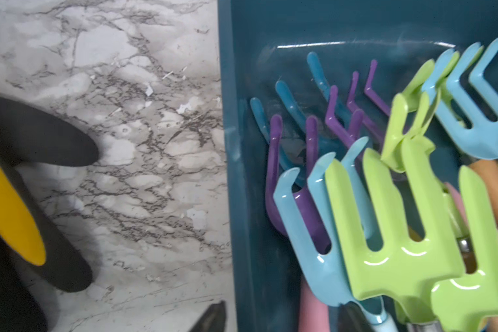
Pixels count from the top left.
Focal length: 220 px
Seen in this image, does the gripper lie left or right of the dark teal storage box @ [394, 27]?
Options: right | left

left

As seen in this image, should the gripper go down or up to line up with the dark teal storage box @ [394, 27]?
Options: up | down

up

